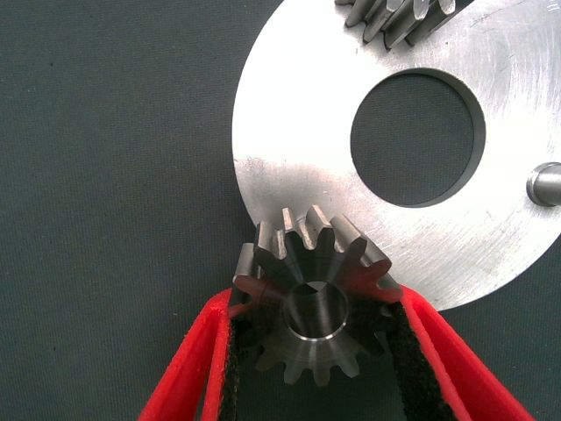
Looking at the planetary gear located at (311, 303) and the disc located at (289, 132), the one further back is the disc.
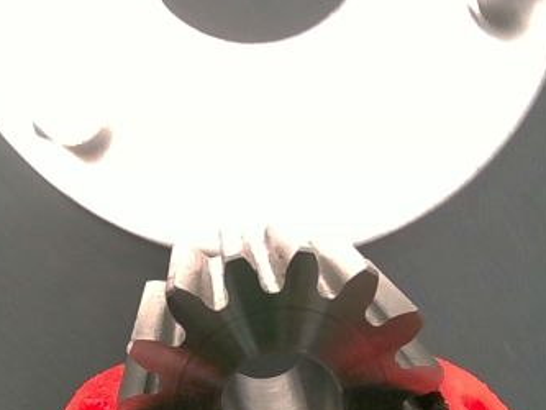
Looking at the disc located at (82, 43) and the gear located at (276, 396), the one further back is the disc.
